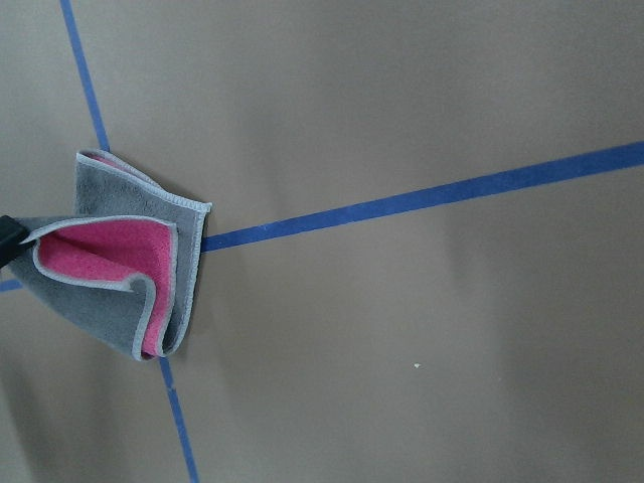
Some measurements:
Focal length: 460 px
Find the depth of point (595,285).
22.1 cm
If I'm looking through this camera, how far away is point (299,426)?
31.7 cm
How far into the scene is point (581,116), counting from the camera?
21.0 cm
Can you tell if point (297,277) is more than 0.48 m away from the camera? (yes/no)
no
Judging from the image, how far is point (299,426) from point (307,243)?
12.9 cm
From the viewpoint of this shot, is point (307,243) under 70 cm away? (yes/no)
yes
